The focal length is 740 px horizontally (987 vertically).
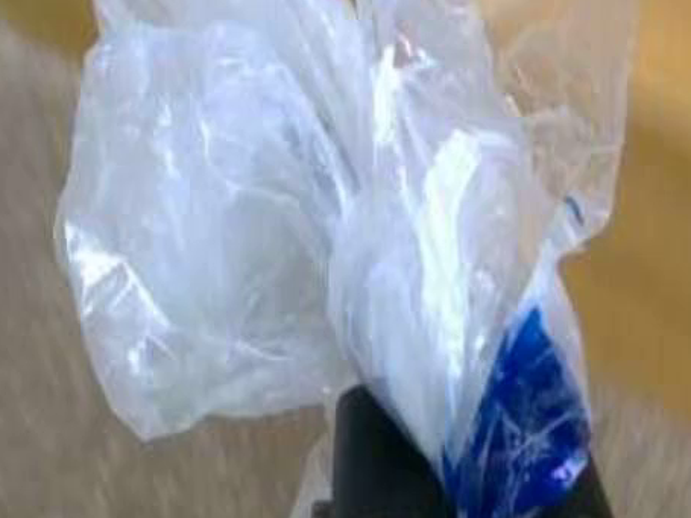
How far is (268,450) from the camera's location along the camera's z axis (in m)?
0.274

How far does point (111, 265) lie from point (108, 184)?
12mm

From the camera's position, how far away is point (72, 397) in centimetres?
28.3

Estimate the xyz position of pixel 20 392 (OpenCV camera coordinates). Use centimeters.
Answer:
(-12.4, 3.9, 28.3)

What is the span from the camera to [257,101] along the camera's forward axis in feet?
0.455

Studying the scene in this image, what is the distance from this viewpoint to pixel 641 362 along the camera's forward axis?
24.8 cm

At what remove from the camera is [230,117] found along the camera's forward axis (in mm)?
140

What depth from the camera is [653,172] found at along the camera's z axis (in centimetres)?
21.3

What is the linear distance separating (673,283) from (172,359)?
0.530 feet

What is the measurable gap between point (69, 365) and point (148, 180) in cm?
16.6

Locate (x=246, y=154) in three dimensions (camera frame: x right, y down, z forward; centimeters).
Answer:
(-1.8, -1.4, 14.0)

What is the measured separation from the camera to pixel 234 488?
26.7 centimetres

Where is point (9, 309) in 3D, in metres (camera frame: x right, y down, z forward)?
(-0.135, 0.016, 0.301)

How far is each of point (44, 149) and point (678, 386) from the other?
275 mm

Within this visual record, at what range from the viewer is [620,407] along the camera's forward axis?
26.0 centimetres

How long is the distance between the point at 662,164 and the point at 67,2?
24.6 centimetres

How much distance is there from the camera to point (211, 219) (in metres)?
0.141
